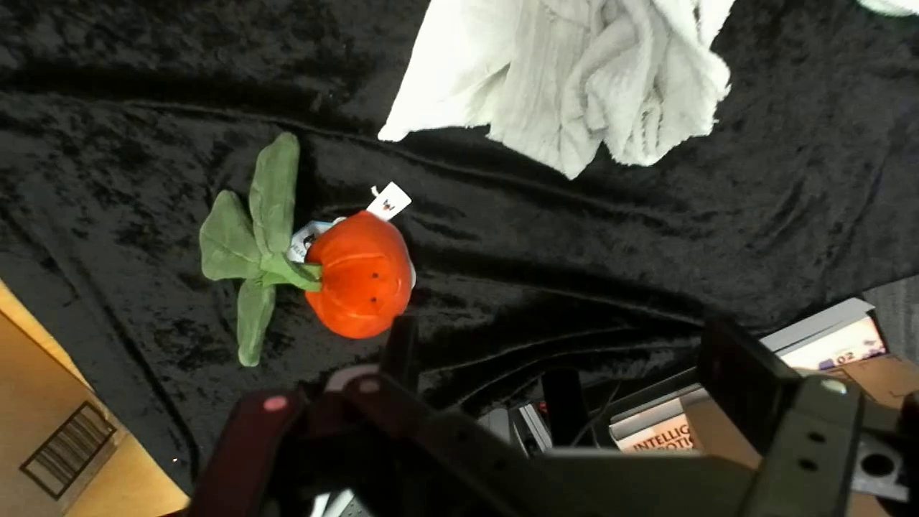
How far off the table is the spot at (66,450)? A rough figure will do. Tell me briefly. Its height is 4 centimeters.
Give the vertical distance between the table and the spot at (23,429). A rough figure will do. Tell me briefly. It's 4 centimeters up.
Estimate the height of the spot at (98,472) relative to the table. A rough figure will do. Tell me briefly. Its height is 3 centimeters.
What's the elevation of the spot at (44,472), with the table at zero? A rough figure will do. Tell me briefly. Its height is 6 centimeters.
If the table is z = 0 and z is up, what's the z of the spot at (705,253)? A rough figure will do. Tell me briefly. Its height is 0 centimeters.
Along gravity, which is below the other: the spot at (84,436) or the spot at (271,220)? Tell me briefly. The spot at (84,436) is lower.
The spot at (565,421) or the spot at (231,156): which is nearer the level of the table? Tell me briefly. It's the spot at (231,156).
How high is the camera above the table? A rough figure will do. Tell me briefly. It's 36 centimeters up.
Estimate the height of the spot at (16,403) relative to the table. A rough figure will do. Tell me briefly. It's 3 centimeters up.
